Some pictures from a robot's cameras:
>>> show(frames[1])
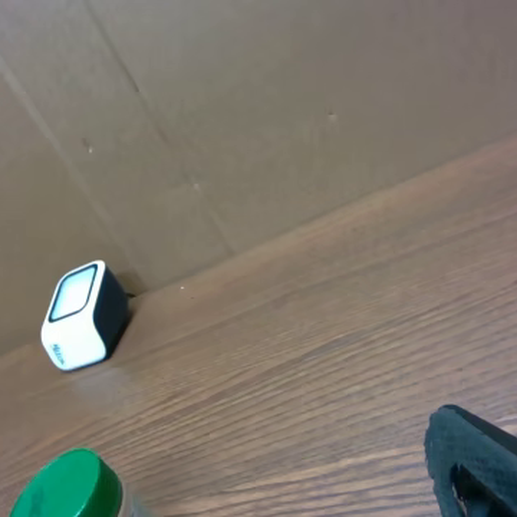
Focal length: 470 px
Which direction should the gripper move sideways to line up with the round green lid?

Left

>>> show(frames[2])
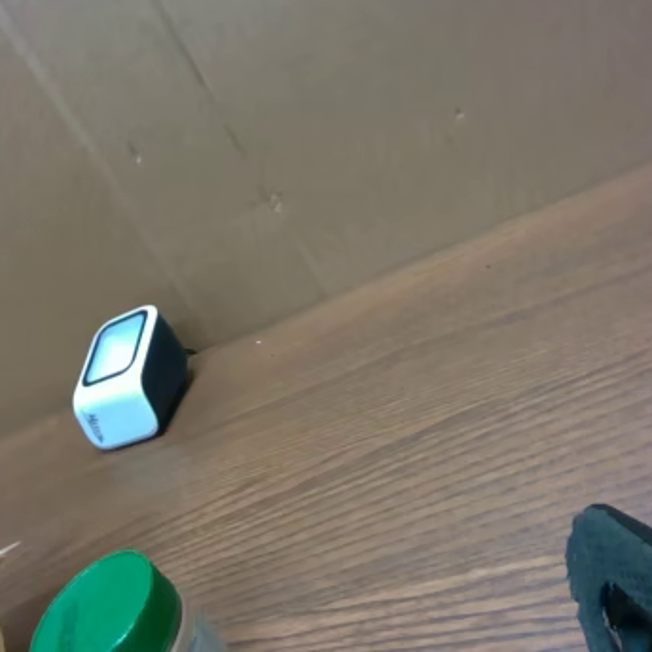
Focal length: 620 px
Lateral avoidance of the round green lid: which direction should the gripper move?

Right

